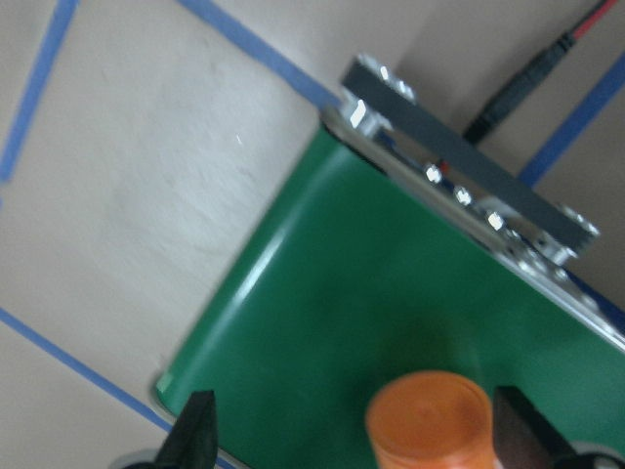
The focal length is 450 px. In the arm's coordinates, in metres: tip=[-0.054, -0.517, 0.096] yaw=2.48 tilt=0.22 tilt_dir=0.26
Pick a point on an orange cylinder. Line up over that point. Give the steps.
Orange cylinder: pixel (431, 417)
Spot straight below the gripper: (354, 353)
Error right in the picture ≈ 0.031 m
Error up in the picture ≈ -0.020 m
Picture right, in the arm's axes = (cos(yaw), sin(yaw)) = (cos(2.48), sin(2.48)) = (-0.789, 0.614)
Picture up, in the arm's axes = (-sin(yaw), cos(yaw)) = (-0.614, -0.789)
Move = error right * picture right + error up * picture up = 0.031 * (-0.789, 0.614) + (-0.020) * (-0.614, -0.789) = (-0.012, 0.035) m
Target = tip + move = (-0.054, -0.517) + (-0.012, 0.035) = (-0.066, -0.482) m
Length of the move = sqrt((-0.012)^2 + 0.035^2) = 0.037 m
Lined up before moving (within 0.02 m)? 0.037 >= 0.02, so no
